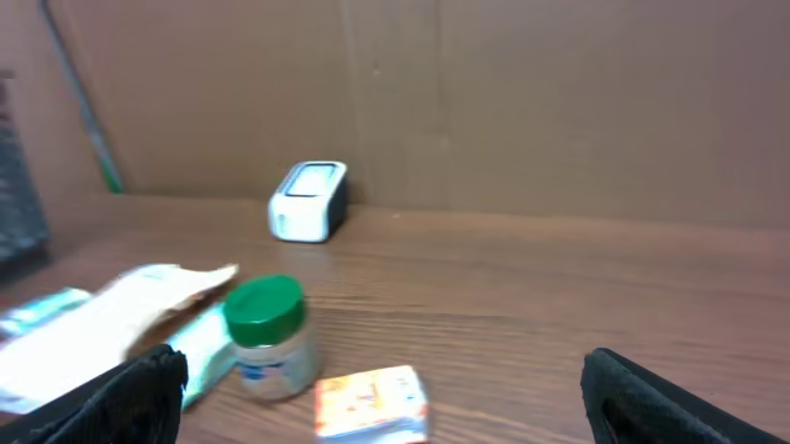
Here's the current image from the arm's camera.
How far forward of the tool tip is the green-lidded jar, along the tool axis? Use m. Answer in a sentence. The remaining forward travel before the fingers are even with the green-lidded jar is 0.170m.
left/right distance from the fingertips to the green-lidded jar
Use m. Answer in a sentence. The off-center distance of the green-lidded jar from the gripper centerline is 0.094m to the left.
